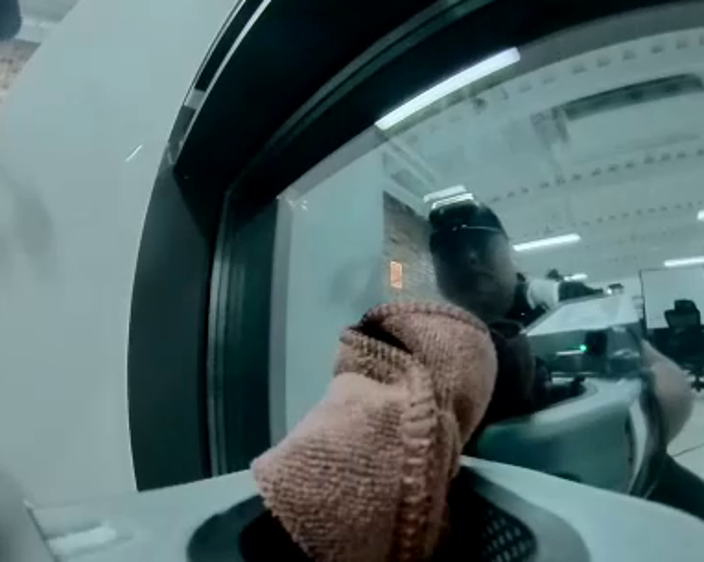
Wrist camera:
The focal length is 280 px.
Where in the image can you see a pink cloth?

column 386, row 439

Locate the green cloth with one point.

This photo doesn't show any green cloth.

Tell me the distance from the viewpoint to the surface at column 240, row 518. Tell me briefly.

5.1 cm, roughly.

